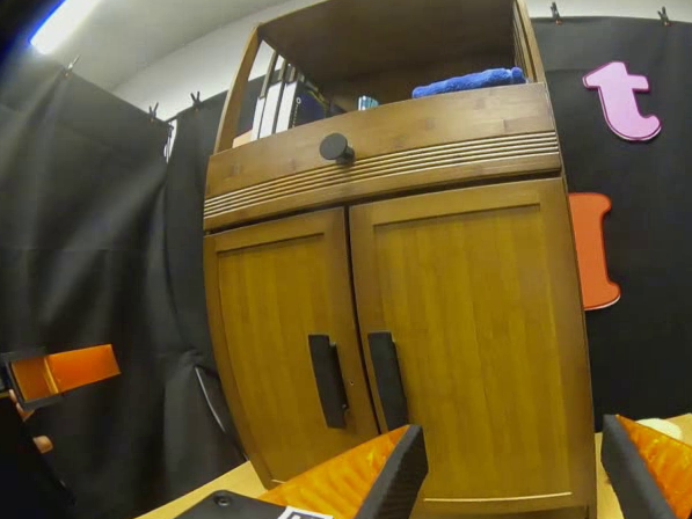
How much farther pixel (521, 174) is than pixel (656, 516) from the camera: 363 millimeters.
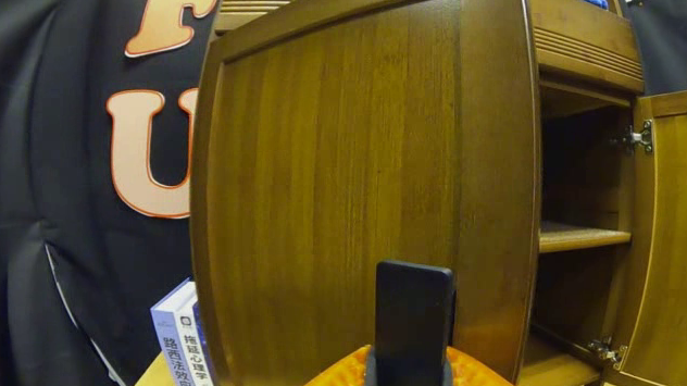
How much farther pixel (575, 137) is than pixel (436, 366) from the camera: 377 millimeters.
